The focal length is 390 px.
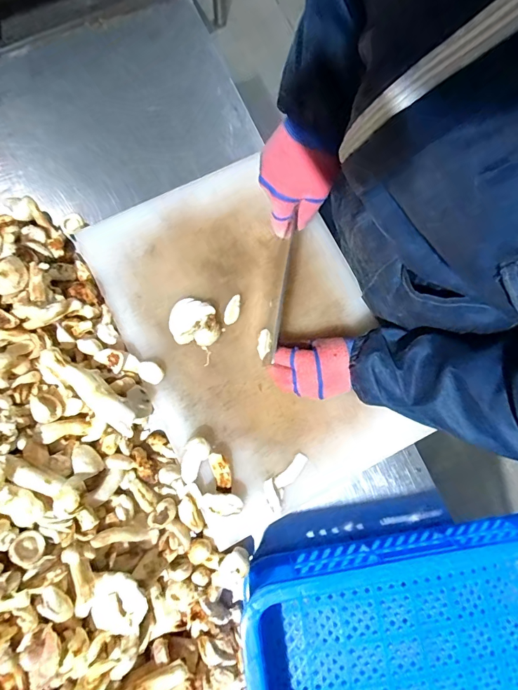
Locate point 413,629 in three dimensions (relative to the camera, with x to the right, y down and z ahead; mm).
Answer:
(188, 347, 478)

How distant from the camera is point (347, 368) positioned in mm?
459

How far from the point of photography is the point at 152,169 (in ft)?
1.966

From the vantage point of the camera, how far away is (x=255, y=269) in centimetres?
54.0

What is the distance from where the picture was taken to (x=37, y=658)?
1.232 ft

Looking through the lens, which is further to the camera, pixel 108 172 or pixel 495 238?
pixel 108 172

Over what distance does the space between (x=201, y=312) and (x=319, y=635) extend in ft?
1.369

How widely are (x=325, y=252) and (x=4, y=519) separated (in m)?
0.479

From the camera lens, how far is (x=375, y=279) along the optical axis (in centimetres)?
41.9

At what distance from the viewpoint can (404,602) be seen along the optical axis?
0.483 metres

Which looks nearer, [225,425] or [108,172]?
[225,425]

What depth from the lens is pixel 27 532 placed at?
40.7 centimetres

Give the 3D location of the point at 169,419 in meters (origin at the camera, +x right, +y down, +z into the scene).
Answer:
(-0.114, 0.095, 0.498)

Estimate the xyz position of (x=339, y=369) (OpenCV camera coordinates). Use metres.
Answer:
(0.094, 0.029, 0.457)

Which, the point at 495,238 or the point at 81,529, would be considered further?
the point at 81,529

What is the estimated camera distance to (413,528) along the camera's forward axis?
19.85 inches

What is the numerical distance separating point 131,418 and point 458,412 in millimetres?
339

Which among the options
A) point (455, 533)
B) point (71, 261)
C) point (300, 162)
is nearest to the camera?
point (300, 162)

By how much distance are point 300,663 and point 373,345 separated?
385 mm

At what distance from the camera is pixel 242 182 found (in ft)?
1.843

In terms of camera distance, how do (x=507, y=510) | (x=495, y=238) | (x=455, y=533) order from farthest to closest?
1. (x=507, y=510)
2. (x=455, y=533)
3. (x=495, y=238)

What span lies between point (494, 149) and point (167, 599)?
0.507 m

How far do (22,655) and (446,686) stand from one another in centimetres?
47.0
